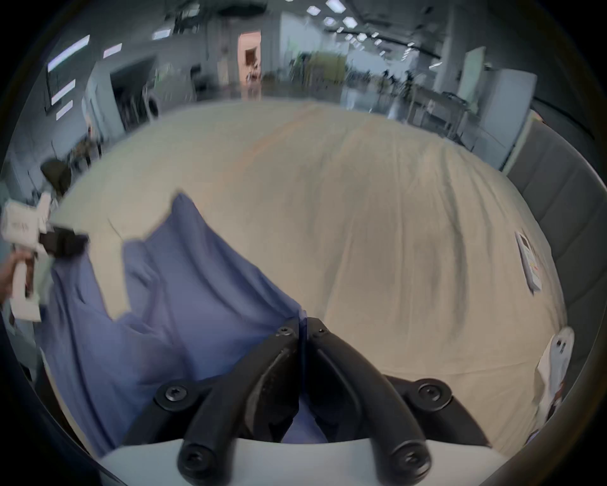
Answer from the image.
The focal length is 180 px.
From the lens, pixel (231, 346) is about 0.11 metres away.
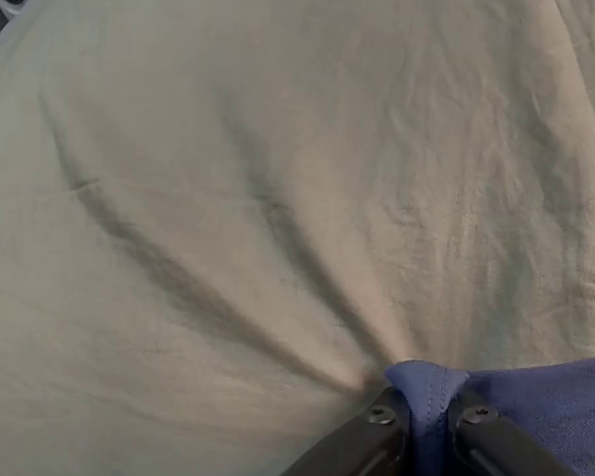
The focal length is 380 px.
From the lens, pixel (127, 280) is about 0.14 metres away.
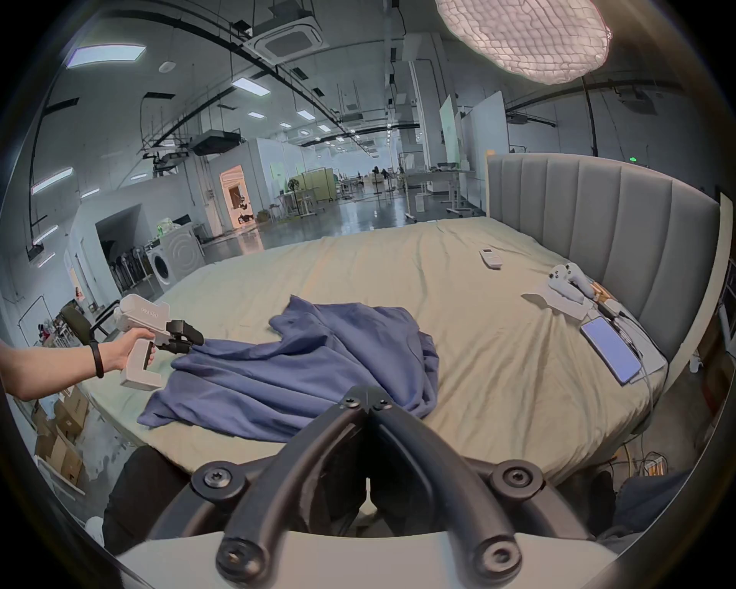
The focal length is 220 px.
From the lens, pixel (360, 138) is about 5.88 metres away.
